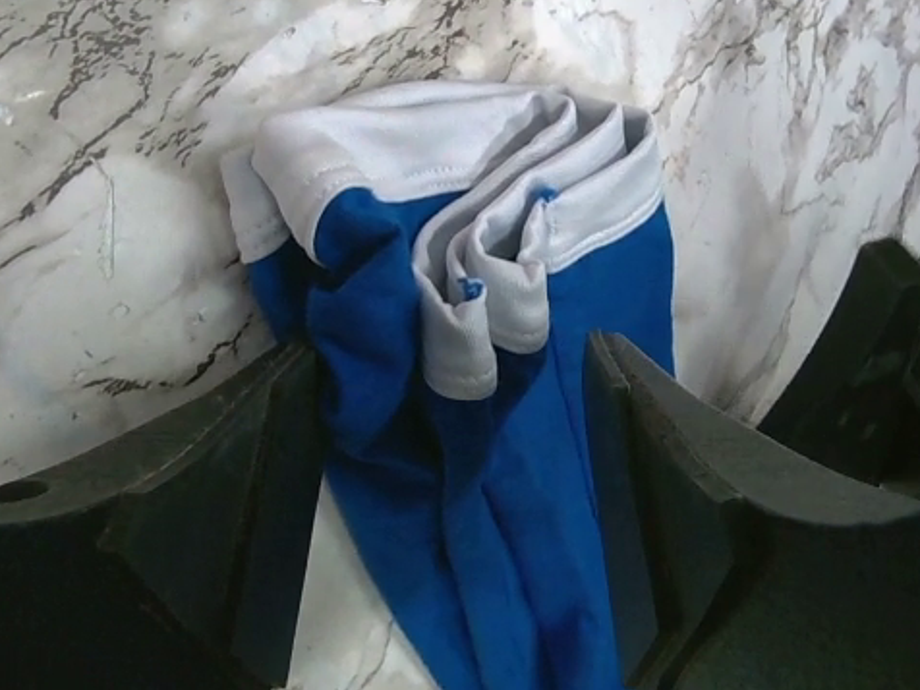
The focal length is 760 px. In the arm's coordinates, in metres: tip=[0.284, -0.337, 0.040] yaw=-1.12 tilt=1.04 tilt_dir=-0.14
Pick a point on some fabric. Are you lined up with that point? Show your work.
Fabric: at (439, 230)
Going straight down, the gripper lands at: (457, 350)
Gap right in the image ≈ -0.001 m
Gap up in the image ≈ 0.024 m
Image right, in the arm's axes = (cos(yaw), sin(yaw)) = (cos(-1.12), sin(-1.12)) = (0.436, -0.900)
Image up, in the arm's axes = (-sin(yaw), cos(yaw)) = (0.900, 0.436)
Move = gap right * image right + gap up * image up = -0.001 * (0.436, -0.900) + 0.024 * (0.900, 0.436) = (0.021, 0.011) m
Goal = tip + move = (0.284, -0.337) + (0.021, 0.011) = (0.305, -0.326) m
Length of the move = sqrt(0.021^2 + 0.011^2) = 0.024 m
Lined up (within 0.02 m)? 0.024 >= 0.02, so no
